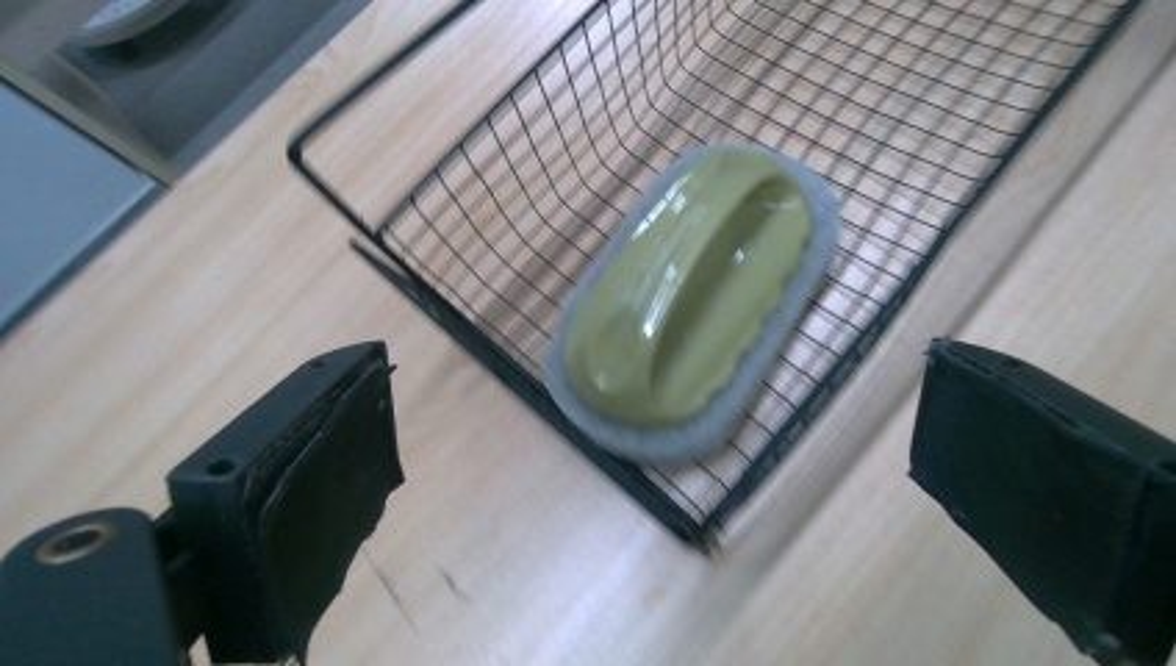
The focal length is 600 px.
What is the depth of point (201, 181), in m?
0.354
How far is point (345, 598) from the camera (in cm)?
23.8
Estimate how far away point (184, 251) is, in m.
0.335
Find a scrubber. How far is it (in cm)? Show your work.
Position in the image: (689, 301)
Opposite edges: (598, 443), (787, 159)
Apparent size = √((787 − 598)² + (443 − 159)²) = 341 px
True size ≈ 12.7 cm
Depth = focal length × true size / apparent size = 600 × 12.7 / 341 = 22.3 cm
